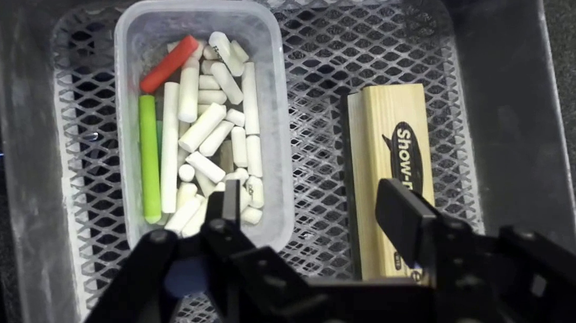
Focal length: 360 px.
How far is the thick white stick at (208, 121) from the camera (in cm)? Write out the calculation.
True size ≈ 3.6 cm
Edge pixels: (183, 148), (223, 106)
Apparent size = sqrt((223 - 183)^2 + (148 - 106)^2) = 58 px
Depth = focal length * true size / apparent size = 360 * 3.6 / 58 = 22.3 cm
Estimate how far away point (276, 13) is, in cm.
24.7
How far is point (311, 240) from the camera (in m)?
0.249
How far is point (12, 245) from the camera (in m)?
0.169
